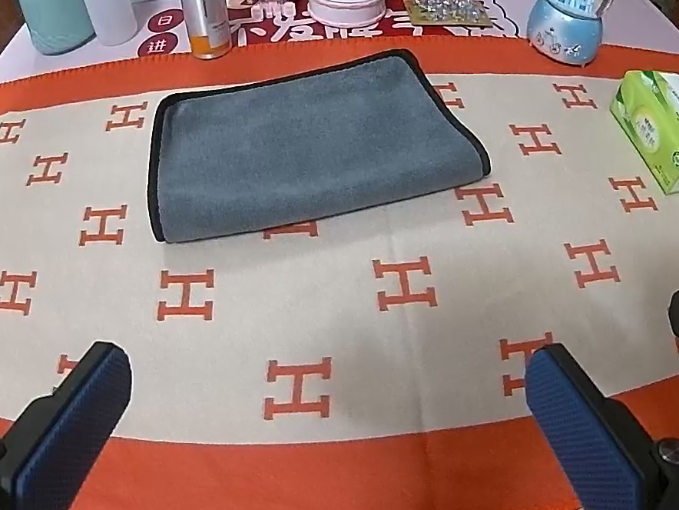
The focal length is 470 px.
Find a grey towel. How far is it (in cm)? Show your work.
Location: (307, 143)
Endpoints: (147, 177), (454, 115)
Apparent size = √((454 - 147)² + (177 - 115)²) = 313 px
Actual size ≈ 29.8 cm
Depth = focal length · actual size / apparent size = 470 · 29.8 / 313 = 44.7 cm
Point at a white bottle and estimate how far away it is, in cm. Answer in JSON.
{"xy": [107, 1], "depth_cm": 53.8}
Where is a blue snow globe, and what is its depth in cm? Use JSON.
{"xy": [572, 8], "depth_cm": 49.0}
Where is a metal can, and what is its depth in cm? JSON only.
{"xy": [205, 12], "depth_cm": 50.3}
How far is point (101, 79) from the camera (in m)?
0.54
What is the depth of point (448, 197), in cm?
41.7
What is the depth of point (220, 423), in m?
0.31
